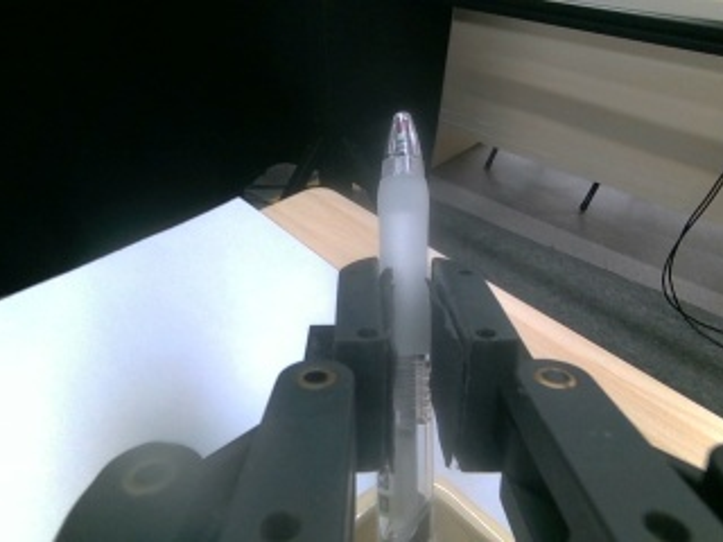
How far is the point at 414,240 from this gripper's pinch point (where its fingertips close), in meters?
0.025

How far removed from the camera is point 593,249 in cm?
153.6

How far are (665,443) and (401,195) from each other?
0.998 ft

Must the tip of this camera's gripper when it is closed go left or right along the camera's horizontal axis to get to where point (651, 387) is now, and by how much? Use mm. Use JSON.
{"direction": "right", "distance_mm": 191}

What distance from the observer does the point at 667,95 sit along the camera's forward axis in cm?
112.5

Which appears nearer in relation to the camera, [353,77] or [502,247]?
[353,77]

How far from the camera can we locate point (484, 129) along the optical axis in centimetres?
155.5

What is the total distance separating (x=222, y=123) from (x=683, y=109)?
1024 mm

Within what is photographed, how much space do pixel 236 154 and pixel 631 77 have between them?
942mm

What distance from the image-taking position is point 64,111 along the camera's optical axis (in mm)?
771

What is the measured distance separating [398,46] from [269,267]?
33.75 inches

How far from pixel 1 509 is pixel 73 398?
0.234 ft

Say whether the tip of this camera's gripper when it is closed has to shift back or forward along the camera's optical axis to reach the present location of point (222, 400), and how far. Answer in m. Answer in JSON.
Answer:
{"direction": "forward", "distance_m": 0.199}

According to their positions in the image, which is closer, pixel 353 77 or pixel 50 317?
pixel 50 317

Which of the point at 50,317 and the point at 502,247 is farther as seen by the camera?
the point at 502,247

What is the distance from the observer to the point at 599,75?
1.213 meters

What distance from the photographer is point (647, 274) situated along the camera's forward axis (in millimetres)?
1436

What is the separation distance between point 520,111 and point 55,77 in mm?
1168

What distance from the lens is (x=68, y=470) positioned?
27.7cm

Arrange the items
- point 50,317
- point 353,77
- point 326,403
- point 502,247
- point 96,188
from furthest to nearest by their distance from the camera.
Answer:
point 502,247 → point 353,77 → point 96,188 → point 50,317 → point 326,403

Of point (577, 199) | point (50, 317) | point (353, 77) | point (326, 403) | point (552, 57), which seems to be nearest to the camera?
point (326, 403)

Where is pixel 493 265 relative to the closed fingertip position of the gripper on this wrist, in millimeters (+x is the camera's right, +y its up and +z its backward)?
(395, 24, -1392)

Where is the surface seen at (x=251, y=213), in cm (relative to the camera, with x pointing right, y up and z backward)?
(-10.7, 5.6, -47.9)

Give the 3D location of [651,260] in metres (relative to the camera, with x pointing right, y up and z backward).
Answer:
(0.879, 0.031, -1.482)

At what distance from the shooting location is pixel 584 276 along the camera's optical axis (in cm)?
144.6

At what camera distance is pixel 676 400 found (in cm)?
32.8

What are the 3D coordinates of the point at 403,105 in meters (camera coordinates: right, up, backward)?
(0.100, 0.401, -1.183)
